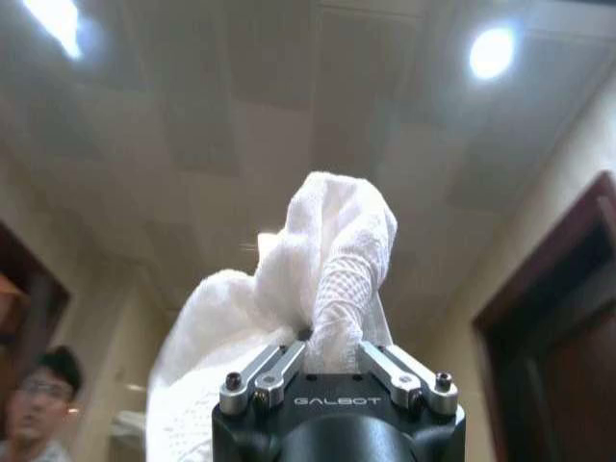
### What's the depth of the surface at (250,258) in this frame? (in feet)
5.2 ft

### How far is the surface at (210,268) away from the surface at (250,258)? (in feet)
0.8 ft

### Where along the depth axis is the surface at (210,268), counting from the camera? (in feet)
5.4 ft

